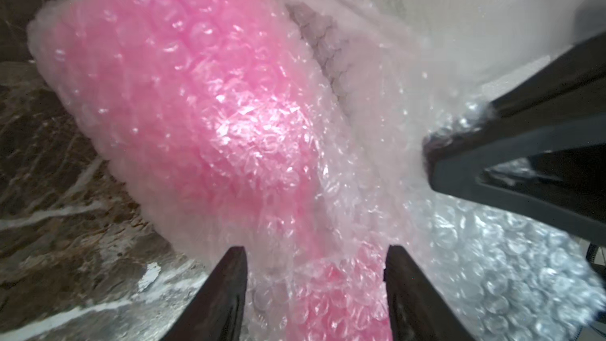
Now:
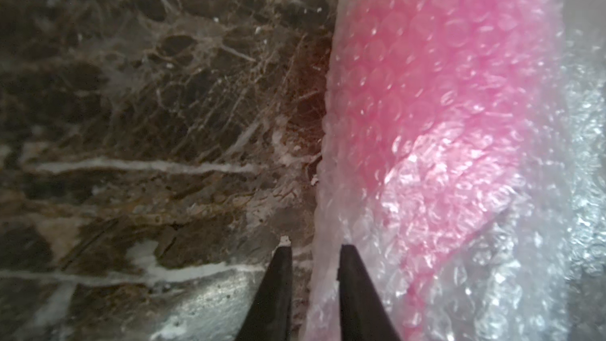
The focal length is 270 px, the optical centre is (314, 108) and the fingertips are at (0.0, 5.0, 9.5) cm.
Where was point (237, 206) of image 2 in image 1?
[87, 246]
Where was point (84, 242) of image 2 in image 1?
out of view
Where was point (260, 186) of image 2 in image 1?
[113, 221]
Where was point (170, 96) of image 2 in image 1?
out of view
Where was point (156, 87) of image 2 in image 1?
out of view
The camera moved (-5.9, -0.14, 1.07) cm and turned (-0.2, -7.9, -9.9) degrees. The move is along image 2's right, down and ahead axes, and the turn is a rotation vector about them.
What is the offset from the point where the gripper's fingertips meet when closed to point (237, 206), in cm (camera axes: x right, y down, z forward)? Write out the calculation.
Match in image 1: (87, 246)
Lens distortion: small
With the camera's turn undone = (87, 246) rotated by (0.2, 7.9, 9.9) degrees = (127, 197)
Shift in x = 127 - 237 = -110 px
Pixels from centre = 127 - 314 = -187 px
Depth = (focal length × move right - pixels from centre × move ahead) / shift = (270 × (-5.9) - (-187) × 1.07) / (-110) = (-1593 - (-200.09)) / (-110) = -1392.91 / (-110) = 12.7 cm
Right of the camera ≈ -3.6 cm
Down from the camera ≈ 4.3 cm
Offset = (right, down, depth) - fingertips = (-3.6, 4.3, 12.7) - (0.0, 5.0, 9.5) = (-3.6, -0.7, 3.2) cm
Between the fingers? no
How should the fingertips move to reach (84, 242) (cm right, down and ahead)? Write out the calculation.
Match in image 1: out of view, so can't triangulate
Depth by eye ≈ 10.1 cm
Right of the camera ≈ -8.6 cm
Down from the camera ≈ 4.7 cm
Offset = (right, down, depth) - fingertips = (-8.6, 4.7, 10.1) - (0.0, 5.0, 9.5) = (-8.6, -0.3, 0.6) cm
Between the fingers? no
